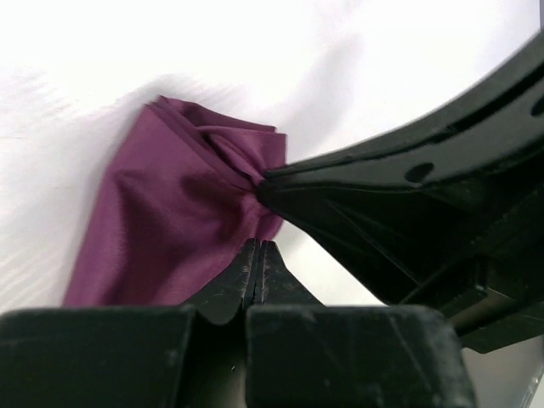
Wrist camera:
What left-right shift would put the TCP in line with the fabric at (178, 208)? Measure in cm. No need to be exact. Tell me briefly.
My estimate is 4 centimeters to the left.
